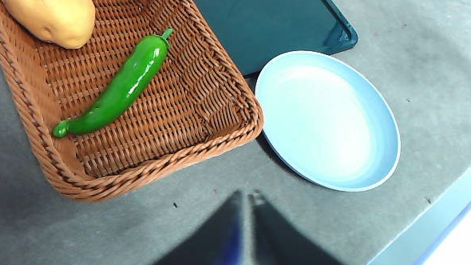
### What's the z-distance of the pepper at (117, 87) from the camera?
About 0.344m

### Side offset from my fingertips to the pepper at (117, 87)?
0.124m to the left

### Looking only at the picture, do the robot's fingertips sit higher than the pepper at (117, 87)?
No

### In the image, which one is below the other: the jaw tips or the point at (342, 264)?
The point at (342, 264)

